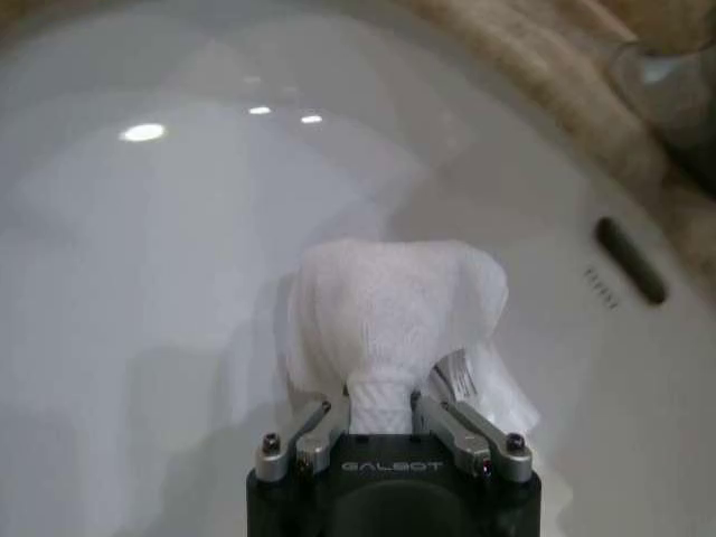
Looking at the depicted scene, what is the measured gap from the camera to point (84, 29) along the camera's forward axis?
0.19 meters

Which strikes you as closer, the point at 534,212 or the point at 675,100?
the point at 675,100

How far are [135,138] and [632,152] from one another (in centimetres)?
28.8

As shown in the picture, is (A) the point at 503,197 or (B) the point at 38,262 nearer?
(B) the point at 38,262

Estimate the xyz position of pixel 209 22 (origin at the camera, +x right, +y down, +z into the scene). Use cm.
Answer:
(-10.1, -12.7, 23.7)

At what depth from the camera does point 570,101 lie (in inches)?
8.20

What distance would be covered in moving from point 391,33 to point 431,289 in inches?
5.83

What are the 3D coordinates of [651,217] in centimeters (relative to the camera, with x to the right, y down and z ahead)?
(15.7, -2.4, 19.3)

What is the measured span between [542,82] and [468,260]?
3.65 inches

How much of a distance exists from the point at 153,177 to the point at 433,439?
0.20m

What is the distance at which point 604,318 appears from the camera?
22.0 centimetres

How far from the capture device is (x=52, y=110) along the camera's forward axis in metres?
0.19

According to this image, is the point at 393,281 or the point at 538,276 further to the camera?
the point at 538,276

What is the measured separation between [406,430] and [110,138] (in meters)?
0.21

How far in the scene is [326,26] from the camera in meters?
0.26

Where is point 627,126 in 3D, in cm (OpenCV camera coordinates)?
(15.0, -6.4, 20.3)

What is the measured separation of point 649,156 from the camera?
7.71 inches

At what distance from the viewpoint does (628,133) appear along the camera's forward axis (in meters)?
0.20

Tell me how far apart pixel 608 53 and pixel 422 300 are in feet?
0.61

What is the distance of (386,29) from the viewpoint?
25.6cm

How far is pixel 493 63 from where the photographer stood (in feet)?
0.75
